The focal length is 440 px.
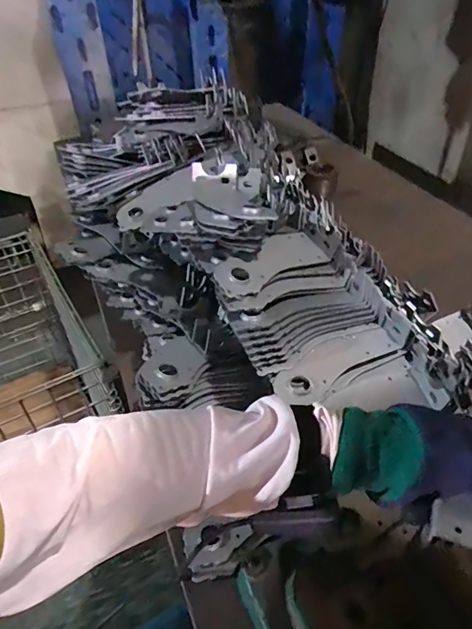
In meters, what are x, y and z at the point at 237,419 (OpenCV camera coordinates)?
(0.001, 0.075, 0.319)

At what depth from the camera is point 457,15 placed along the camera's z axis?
1.317 meters

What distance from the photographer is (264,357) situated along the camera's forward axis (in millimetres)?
490

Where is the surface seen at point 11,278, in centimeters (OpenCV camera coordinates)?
(-60.7, -9.9, 120.4)

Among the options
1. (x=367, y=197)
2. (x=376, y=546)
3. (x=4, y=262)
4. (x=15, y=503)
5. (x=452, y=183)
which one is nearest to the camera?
(x=15, y=503)

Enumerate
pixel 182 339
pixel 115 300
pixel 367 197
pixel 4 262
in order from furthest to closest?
pixel 4 262, pixel 367 197, pixel 115 300, pixel 182 339

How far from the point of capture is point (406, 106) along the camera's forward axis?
5.221 ft

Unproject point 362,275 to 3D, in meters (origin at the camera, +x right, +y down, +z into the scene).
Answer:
(0.154, -0.048, 0.542)

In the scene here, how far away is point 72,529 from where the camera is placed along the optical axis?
0.293m

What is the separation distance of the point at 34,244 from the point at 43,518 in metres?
1.017

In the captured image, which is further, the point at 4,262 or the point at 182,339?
the point at 4,262

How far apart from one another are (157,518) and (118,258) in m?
0.447

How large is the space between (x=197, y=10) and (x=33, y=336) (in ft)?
3.649

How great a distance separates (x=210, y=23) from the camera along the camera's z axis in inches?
56.00

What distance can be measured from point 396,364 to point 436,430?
226 mm

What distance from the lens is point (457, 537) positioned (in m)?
0.296

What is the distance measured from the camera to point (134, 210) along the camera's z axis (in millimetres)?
629

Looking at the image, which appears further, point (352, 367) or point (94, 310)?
point (94, 310)

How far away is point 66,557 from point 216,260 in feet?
1.066

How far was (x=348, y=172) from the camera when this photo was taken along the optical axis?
1.067m

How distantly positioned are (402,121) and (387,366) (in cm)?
141.1

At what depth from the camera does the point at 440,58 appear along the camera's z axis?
4.611 feet

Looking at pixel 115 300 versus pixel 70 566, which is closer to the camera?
pixel 70 566
